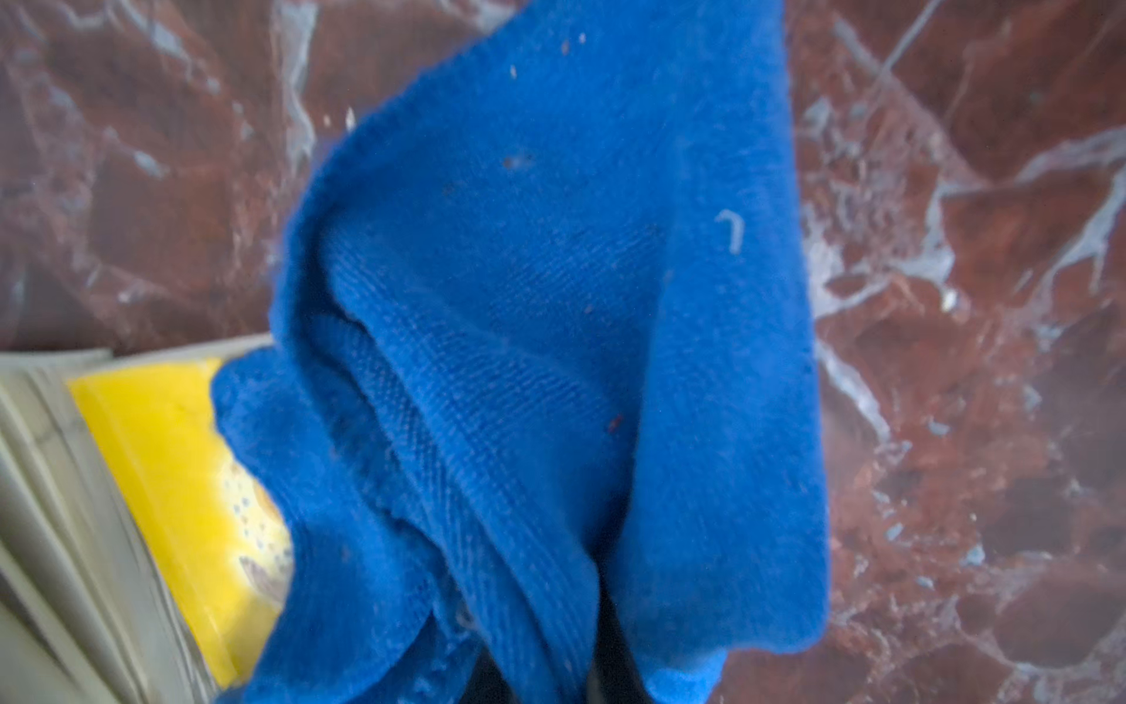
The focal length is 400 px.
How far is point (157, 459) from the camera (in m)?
0.101
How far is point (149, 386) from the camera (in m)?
0.095
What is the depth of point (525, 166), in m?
0.079
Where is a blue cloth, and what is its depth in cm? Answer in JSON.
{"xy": [522, 192], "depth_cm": 8.0}
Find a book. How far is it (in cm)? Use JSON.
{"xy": [146, 548], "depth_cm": 11.1}
